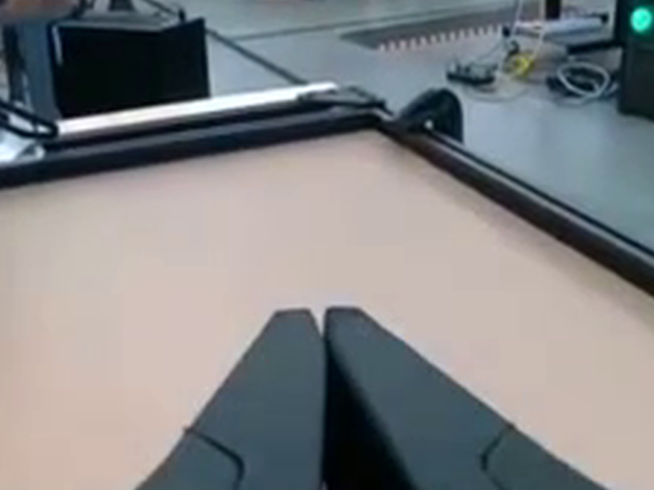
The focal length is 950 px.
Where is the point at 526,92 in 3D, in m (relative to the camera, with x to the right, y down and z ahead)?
(0.848, -0.661, 4.232)

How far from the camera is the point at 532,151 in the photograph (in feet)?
11.805

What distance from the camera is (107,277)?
1.849 ft

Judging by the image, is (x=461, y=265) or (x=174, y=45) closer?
(x=461, y=265)

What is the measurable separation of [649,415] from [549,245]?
184 mm

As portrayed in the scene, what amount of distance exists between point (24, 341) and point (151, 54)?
249.4 centimetres

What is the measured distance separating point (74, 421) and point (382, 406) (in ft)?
1.205

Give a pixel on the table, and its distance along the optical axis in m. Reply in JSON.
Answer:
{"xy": [71, 300], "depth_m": 0.535}

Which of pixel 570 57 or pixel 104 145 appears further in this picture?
pixel 570 57

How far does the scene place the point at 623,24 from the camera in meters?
4.060

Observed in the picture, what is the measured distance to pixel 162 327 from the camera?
50.5cm

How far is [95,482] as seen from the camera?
1.259 feet

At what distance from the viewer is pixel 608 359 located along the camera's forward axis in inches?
18.41

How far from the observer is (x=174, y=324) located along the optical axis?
0.508 m

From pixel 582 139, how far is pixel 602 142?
0.077 m

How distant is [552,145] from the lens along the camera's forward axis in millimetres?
3623

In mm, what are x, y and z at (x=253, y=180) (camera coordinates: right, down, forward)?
(-56, -48, 708)
